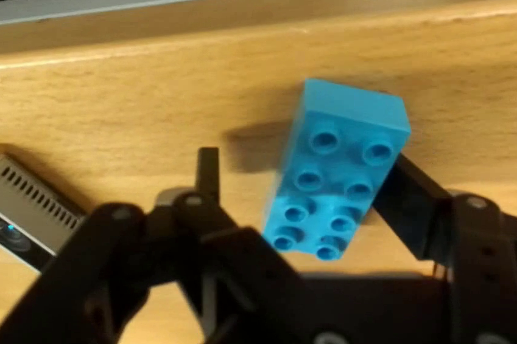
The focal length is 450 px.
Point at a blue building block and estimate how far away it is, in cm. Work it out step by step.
Position in the image: (345, 160)
Endpoints: (283, 157), (381, 186)
Size in the image = √((381 − 283)² + (186 − 157)²) = 102 px
True size ≈ 3.4 cm
Depth = focal length × true size / size in the image = 450 × 3.4 / 102 = 15.0 cm
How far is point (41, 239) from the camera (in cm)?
19.2
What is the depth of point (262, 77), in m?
0.157
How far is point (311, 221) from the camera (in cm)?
16.5
